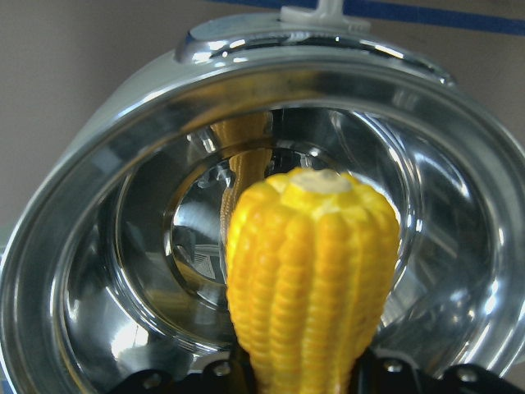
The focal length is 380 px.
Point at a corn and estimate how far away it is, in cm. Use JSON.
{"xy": [312, 245], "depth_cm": 10.1}
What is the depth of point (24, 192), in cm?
25.9
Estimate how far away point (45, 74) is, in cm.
23.1
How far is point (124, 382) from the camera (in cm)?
10.5
